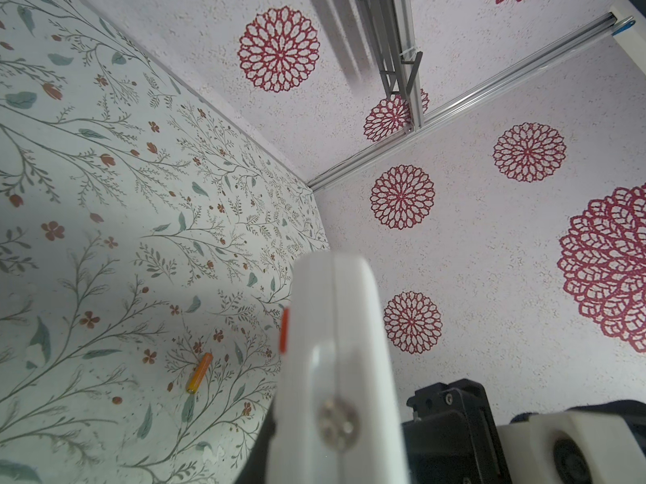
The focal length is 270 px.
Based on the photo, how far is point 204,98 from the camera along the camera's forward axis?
1.813 feet

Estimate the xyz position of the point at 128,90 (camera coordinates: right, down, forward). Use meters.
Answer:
(-0.270, -0.199, 0.378)

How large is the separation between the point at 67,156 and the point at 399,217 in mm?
799

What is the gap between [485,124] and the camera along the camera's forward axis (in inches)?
32.30

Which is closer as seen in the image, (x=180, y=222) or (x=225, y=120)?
(x=180, y=222)

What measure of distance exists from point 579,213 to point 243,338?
2.800ft

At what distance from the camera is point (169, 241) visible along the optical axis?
345mm

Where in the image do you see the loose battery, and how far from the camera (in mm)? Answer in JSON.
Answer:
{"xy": [200, 372], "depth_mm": 308}

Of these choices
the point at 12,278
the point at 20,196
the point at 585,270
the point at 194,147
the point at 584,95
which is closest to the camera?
the point at 12,278

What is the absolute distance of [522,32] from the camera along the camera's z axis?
68.2 centimetres

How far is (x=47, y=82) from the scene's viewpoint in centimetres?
28.1

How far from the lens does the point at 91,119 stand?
0.31 m

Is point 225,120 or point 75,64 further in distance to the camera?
point 225,120

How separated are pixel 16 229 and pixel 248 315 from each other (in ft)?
0.89

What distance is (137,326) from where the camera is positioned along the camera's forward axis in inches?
10.73

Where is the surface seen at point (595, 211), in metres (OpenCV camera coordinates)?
(0.688, -0.073, 0.677)

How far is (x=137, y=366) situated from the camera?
25.9 centimetres

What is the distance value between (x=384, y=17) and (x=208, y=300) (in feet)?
1.60
